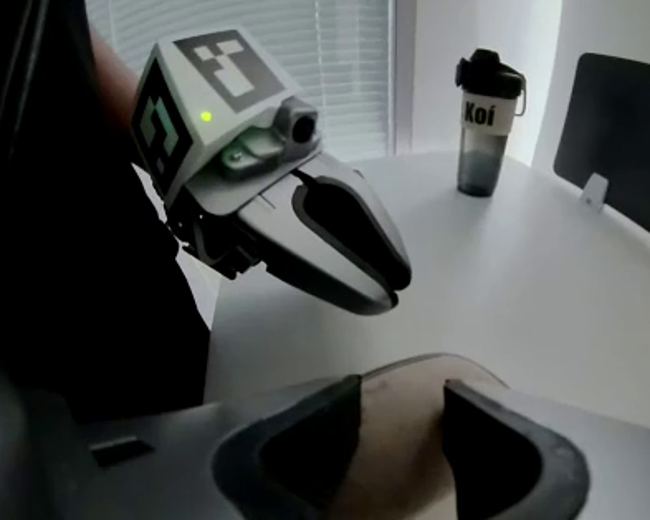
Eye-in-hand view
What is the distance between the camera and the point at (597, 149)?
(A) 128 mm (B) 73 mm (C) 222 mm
C
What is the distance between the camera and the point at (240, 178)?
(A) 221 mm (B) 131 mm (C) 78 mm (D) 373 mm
B
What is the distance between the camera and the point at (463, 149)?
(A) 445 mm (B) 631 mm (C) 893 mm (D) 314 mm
D
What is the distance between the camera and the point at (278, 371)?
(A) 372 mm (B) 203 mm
B
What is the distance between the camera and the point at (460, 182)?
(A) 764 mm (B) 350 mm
B
